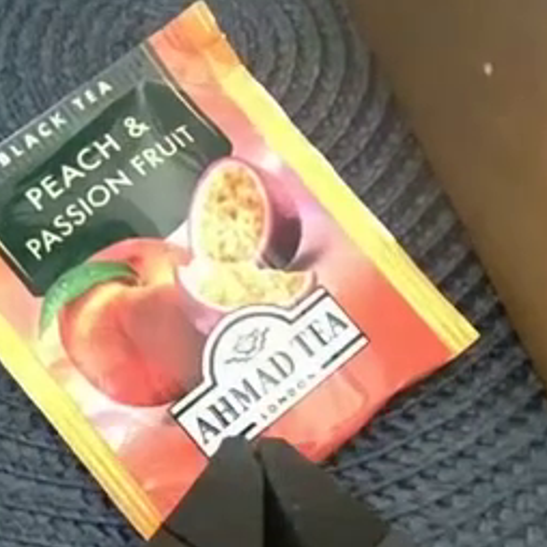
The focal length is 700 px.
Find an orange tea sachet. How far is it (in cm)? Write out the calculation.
Position in the image: (203, 309)
Endpoints: (47, 112), (326, 455)
Size in pixels = √((326 − 47)² + (455 − 112)²) = 442 px
Real size ≈ 7.5 cm
Distance from the camera = focal length × real size ÷ size in pixels = 700 × 7.5 ÷ 442 = 11.9 cm
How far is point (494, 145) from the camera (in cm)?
11.5
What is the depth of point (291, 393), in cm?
11.2
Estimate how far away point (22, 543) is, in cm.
11.0
